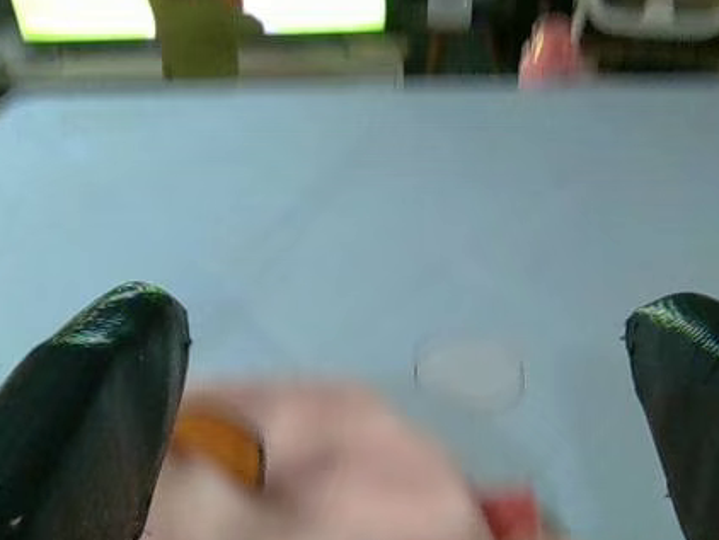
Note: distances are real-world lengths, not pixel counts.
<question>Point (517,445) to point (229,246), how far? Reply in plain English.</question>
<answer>That's roughly 22.6 cm.</answer>
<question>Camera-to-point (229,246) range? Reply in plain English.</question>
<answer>It's roughly 42.9 cm from the lens.</answer>
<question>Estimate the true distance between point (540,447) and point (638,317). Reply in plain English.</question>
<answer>It's about 18.3 cm.</answer>
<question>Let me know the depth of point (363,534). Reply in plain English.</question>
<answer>Maybe 20.6 cm.</answer>
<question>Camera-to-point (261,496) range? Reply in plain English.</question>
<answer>Depth: 21.5 cm.</answer>
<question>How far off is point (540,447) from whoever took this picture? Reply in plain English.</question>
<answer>27.3 cm.</answer>
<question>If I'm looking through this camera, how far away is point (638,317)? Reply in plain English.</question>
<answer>Around 10.3 cm.</answer>
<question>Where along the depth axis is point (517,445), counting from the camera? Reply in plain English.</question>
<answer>Close to 27.5 cm.</answer>
